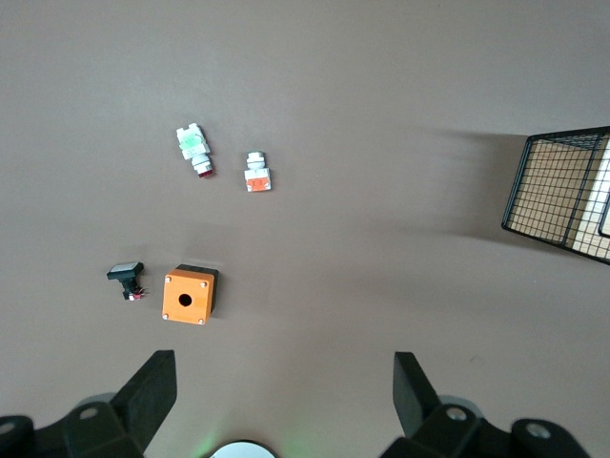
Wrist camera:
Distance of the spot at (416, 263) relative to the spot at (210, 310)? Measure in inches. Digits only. 14.2
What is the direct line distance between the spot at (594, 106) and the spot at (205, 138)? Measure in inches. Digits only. 25.0
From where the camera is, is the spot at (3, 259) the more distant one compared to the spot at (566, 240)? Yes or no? Yes
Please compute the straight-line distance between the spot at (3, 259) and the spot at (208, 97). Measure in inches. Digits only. 18.3
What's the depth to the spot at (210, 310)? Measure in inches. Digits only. 24.3
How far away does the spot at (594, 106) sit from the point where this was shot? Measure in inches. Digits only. 23.3
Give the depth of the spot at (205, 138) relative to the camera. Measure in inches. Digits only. 24.0
